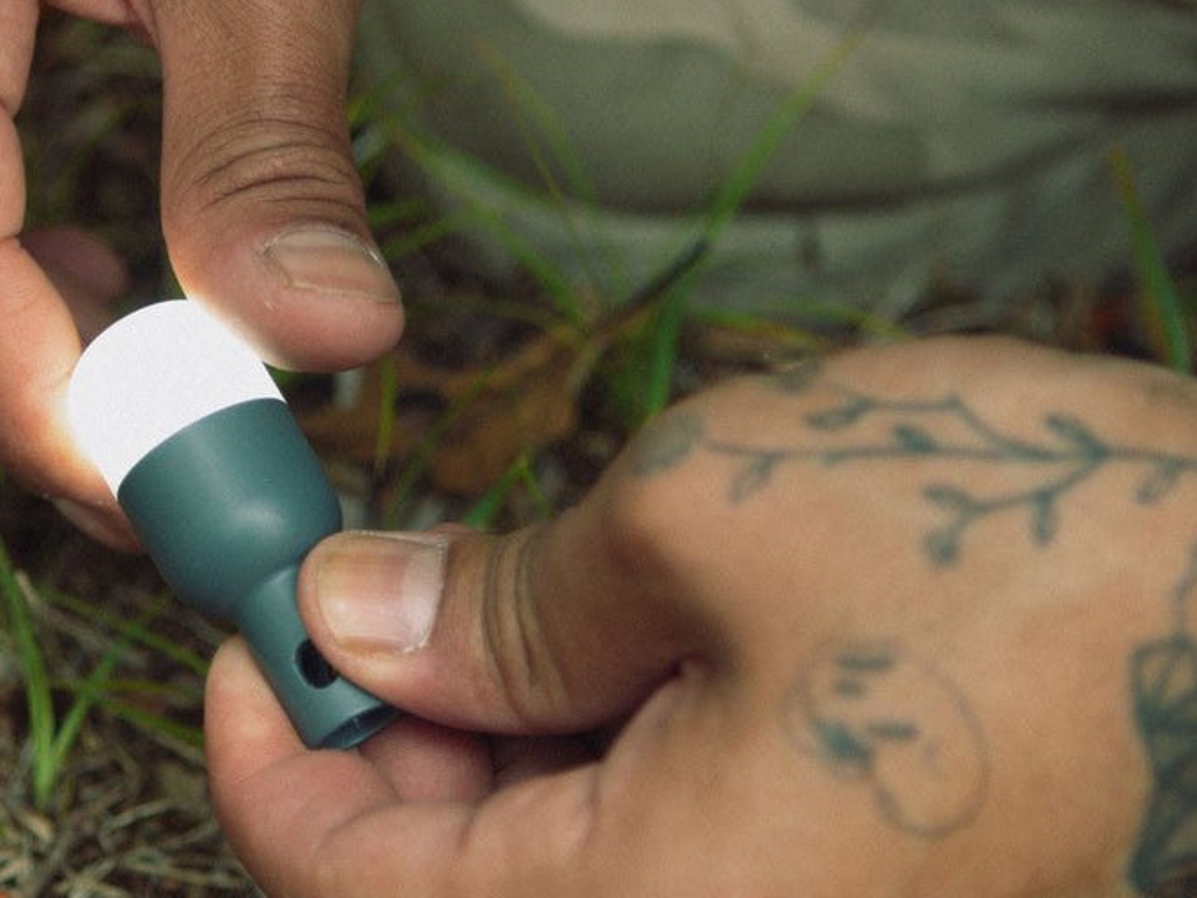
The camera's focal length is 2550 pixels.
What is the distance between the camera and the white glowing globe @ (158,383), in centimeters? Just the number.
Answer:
38.8
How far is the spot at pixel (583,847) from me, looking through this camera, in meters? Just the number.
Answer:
0.350
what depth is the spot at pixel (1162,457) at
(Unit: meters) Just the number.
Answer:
0.349
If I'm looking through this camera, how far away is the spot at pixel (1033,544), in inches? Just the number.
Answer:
13.4
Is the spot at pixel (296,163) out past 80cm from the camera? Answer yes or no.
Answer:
no
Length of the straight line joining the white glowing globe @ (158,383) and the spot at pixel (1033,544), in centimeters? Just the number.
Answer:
13.1
